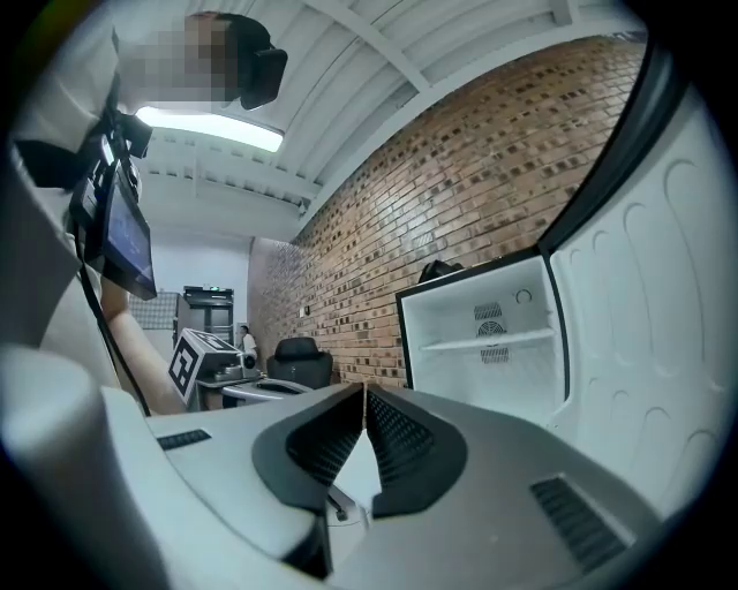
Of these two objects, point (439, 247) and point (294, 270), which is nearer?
point (439, 247)

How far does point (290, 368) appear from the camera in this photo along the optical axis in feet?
3.87

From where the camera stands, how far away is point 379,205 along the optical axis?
3.431 ft

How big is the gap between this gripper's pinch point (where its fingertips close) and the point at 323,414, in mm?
41

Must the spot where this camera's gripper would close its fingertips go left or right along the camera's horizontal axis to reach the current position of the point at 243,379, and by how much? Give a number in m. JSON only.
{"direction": "left", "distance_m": 0.155}

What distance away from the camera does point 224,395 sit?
0.14 m

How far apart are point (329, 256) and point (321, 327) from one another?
0.64m

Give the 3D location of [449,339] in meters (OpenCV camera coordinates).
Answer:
(0.251, 0.141, 0.545)

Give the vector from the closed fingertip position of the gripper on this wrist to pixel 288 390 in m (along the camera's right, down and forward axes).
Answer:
(-0.101, 0.068, 0.095)

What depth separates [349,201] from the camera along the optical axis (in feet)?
4.25

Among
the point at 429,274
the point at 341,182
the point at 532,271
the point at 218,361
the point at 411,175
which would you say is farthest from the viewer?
the point at 341,182

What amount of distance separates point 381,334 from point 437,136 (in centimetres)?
117.4

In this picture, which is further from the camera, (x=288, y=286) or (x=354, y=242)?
(x=288, y=286)

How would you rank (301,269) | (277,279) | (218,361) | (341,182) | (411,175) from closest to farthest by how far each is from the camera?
(218,361) < (411,175) < (341,182) < (301,269) < (277,279)

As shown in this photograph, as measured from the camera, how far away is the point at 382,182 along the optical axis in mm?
1037

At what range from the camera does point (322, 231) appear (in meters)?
1.60

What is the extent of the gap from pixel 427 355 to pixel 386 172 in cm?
111.2

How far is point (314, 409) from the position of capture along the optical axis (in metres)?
0.07

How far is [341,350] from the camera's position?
128.9 centimetres

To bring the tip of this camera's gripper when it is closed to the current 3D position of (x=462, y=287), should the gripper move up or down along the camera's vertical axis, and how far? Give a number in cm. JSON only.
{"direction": "up", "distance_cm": 7.4}

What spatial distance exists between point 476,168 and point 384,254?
638 mm

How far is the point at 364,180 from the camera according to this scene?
1.17m

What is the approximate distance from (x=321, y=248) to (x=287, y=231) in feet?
2.73

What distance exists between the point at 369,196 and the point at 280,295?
6.770 feet

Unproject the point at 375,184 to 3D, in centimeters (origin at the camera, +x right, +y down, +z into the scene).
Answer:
(1.9, -75.6, 108.4)

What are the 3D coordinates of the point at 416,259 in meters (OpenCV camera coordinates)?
(0.217, -0.179, 0.844)

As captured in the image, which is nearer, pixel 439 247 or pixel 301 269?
pixel 439 247
